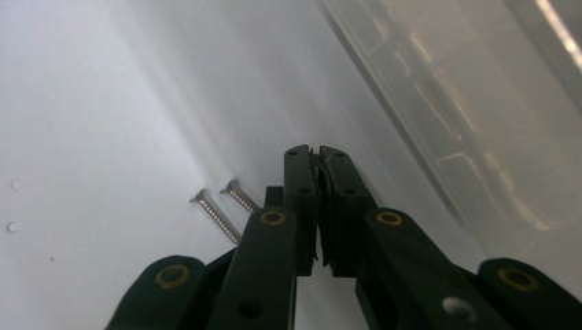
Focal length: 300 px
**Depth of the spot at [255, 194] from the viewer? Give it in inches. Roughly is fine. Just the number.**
4

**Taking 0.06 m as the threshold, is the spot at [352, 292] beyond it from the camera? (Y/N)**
Y

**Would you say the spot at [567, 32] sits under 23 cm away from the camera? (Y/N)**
Y

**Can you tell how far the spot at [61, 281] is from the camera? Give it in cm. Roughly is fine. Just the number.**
10

